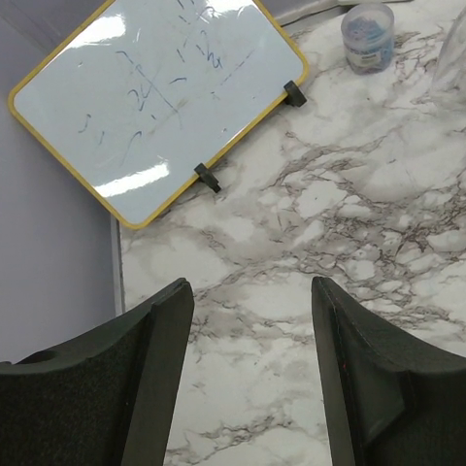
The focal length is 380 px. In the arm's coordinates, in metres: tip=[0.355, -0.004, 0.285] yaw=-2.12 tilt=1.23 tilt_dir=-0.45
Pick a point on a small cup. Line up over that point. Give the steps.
Small cup: pixel (368, 23)
Going straight down, the gripper lands at: (330, 340)
Offset right in the picture ≈ 0.072 m
Offset up in the picture ≈ 0.343 m
Picture right, in the arm's axes = (cos(yaw), sin(yaw)) = (cos(-2.12), sin(-2.12)) = (-0.522, -0.853)
Picture up, in the arm's axes = (-sin(yaw), cos(yaw)) = (0.853, -0.522)
Move = offset right × picture right + offset up × picture up = 0.072 × (-0.522, -0.853) + 0.343 × (0.853, -0.522) = (0.255, -0.240) m
New position = tip + move = (0.355, -0.004) + (0.255, -0.240) = (0.610, -0.244) m
Distance to move = √(0.255² + (-0.240)²) = 0.350 m
Lined up before moving (within 0.02 m)? 0.350 ≥ 0.02, so no
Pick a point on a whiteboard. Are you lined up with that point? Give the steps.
Whiteboard: pixel (159, 83)
Going straight down, the gripper lands at: (330, 340)
Offset right in the picture ≈ -0.171 m
Offset up in the picture ≈ 0.288 m
Picture right, in the arm's axes = (cos(yaw), sin(yaw)) = (cos(-2.12), sin(-2.12)) = (-0.522, -0.853)
Picture up, in the arm's axes = (-sin(yaw), cos(yaw)) = (0.853, -0.522)
Move = offset right × picture right + offset up × picture up = -0.171 × (-0.522, -0.853) + 0.288 × (0.853, -0.522) = (0.335, -0.004) m
New position = tip + move = (0.355, -0.004) + (0.335, -0.004) = (0.690, -0.008) m
Distance to move = √(0.335² + (-0.004)²) = 0.335 m
Lined up (within 0.02 m)? 0.335 ≥ 0.02, so no
